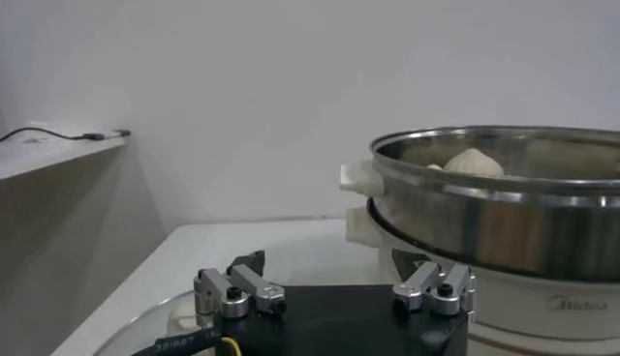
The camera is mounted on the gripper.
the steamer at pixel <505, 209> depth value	225 mm
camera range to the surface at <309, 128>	669 mm
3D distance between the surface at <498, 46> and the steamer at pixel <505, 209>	531 mm
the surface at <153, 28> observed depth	617 mm
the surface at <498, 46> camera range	615 mm
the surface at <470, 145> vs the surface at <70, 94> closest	The surface at <470, 145>
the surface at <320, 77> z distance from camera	639 mm
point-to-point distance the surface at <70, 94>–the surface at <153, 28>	229 mm
